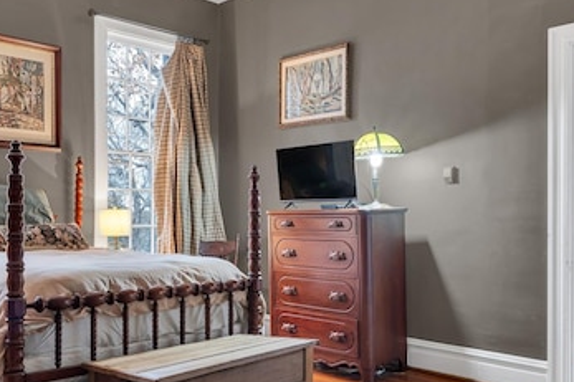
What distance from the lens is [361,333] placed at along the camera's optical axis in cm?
393

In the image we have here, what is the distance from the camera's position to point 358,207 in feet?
13.6

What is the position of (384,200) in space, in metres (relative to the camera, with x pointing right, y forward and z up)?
(0.71, 4.57, -0.08)

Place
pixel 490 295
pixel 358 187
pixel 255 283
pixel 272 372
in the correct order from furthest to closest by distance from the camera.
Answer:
pixel 358 187 → pixel 490 295 → pixel 255 283 → pixel 272 372

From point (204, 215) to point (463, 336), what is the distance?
2.50 m

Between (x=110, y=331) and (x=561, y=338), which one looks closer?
(x=110, y=331)

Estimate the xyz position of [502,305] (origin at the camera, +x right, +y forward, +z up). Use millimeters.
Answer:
(1350, 3936, -730)

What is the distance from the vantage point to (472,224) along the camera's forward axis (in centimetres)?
410

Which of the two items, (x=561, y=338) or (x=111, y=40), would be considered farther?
(x=111, y=40)

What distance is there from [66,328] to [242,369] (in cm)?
74

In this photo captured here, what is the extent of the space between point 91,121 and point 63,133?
28 cm

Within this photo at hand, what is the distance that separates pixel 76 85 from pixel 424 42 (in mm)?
2662

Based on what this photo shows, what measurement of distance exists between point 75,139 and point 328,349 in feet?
8.36

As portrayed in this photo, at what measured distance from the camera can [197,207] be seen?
5.40 meters

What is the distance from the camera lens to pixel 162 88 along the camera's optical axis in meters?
5.42

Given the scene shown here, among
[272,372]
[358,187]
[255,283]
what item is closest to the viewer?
[272,372]

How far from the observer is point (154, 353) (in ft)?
8.00

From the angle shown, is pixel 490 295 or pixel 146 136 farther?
pixel 146 136

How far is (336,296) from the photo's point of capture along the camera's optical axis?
403 cm

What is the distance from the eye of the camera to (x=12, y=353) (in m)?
2.13

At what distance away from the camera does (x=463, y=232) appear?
4.14 meters

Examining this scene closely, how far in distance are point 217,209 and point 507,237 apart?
8.51 feet

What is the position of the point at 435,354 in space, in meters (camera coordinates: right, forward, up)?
(1.01, 4.21, -1.13)
